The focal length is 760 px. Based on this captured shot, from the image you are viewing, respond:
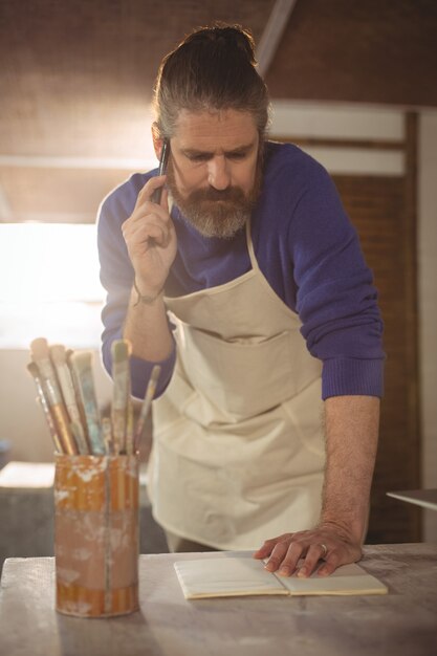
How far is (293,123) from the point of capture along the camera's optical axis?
10.9 ft

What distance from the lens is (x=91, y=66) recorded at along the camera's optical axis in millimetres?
1715

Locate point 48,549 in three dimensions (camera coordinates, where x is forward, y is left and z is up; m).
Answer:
(2.20, 0.49, -0.64)

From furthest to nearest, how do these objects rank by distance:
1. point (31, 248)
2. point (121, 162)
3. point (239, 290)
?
point (31, 248)
point (121, 162)
point (239, 290)

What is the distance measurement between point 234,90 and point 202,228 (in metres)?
0.26

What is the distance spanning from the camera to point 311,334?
1.33 meters

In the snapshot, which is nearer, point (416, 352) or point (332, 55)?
point (332, 55)

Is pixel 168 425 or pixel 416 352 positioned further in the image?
pixel 416 352

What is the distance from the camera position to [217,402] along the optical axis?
1.70m

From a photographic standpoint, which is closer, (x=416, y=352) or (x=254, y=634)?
(x=254, y=634)

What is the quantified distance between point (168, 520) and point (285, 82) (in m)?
1.34

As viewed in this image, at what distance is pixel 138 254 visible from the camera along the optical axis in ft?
4.80

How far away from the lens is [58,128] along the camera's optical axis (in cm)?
214

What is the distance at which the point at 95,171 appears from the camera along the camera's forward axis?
260cm

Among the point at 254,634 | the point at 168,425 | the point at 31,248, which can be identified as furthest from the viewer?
the point at 31,248

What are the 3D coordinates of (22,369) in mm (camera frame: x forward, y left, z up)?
(3336, 857, -181)

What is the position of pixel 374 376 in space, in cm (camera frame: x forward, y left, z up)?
(125, -26, -8)

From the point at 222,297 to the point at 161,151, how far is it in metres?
0.32

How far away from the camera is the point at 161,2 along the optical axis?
1.52 m

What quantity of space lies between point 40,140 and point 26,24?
79 cm

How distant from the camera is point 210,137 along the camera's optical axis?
1329 millimetres

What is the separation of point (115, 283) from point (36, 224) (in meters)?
1.52

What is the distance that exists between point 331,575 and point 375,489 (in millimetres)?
2439
